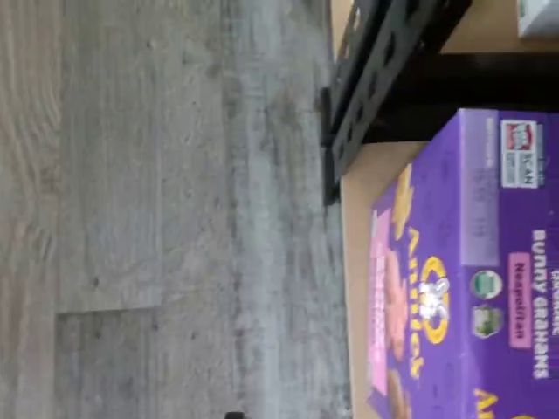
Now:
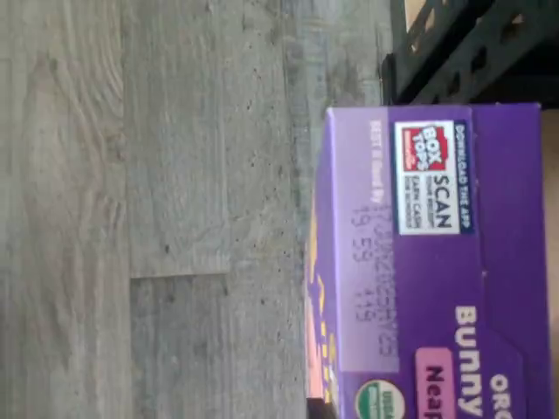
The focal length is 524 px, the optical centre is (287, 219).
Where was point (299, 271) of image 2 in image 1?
[234, 303]
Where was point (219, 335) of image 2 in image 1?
[147, 373]
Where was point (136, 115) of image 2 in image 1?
[72, 147]
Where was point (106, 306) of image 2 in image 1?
[31, 341]
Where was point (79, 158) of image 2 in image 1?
[13, 189]
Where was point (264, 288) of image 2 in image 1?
[196, 323]
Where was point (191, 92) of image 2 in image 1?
[129, 124]
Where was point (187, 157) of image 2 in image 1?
[122, 188]
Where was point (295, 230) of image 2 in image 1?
[231, 262]
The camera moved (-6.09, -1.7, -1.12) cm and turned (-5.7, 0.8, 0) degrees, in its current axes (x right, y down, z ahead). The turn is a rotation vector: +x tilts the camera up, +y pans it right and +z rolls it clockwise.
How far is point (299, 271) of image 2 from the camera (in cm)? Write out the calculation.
In image 1: (234, 303)
Lens distortion: small
Without the rotation = (234, 303) rotated by (5.7, -0.8, 0) degrees = (227, 250)
Shift in x = 227 - 299 = -72 px
Pixels from centre = 227 - 287 = -60 px
Depth = (focal length * move right - pixels from centre * move ahead) / shift = (524 * (-6.09) - (-60) * (-1.12)) / (-72) = (-3191.16 - 67.2) / (-72) = -3258.36 / (-72) = 45.3 cm
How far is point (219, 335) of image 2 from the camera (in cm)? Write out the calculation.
In image 1: (147, 373)
Lens distortion: small
Without the rotation = (147, 373) rotated by (5.7, -0.8, 0) degrees = (143, 318)
Shift in x = 143 - 219 = -76 px
Pixels from centre = 143 - 287 = -144 px
Depth = (focal length * move right - pixels from centre * move ahead) / shift = (524 * (-6.09) - (-144) * (-1.12)) / (-76) = (-3191.16 - 161.28) / (-76) = -3352.44 / (-76) = 44.1 cm
